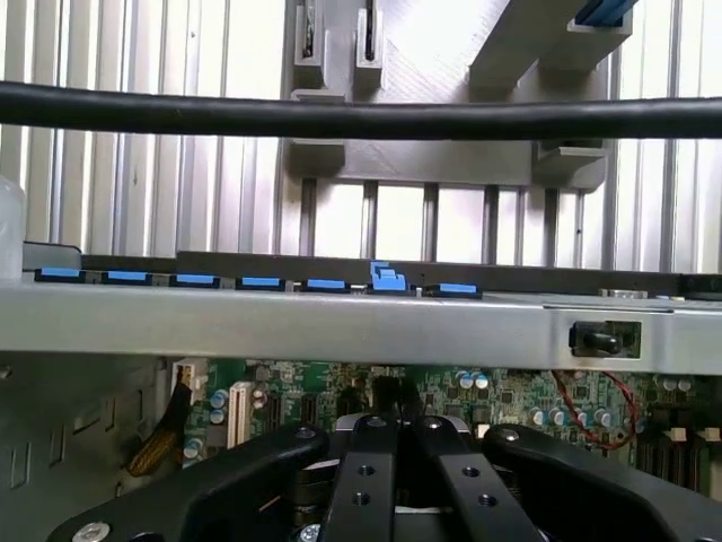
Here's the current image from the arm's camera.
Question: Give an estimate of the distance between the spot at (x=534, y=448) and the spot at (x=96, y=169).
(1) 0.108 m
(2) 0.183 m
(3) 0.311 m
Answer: (3)

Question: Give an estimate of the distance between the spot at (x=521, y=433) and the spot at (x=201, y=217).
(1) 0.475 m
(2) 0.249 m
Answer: (2)

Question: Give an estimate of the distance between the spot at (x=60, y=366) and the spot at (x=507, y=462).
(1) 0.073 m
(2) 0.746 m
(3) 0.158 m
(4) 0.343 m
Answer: (3)

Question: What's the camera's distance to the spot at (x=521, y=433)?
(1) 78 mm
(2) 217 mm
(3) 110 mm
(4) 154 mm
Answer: (3)

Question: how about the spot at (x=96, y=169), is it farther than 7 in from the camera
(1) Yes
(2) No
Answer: (1)

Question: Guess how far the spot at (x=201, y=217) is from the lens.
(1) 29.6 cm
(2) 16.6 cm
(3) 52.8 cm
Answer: (1)

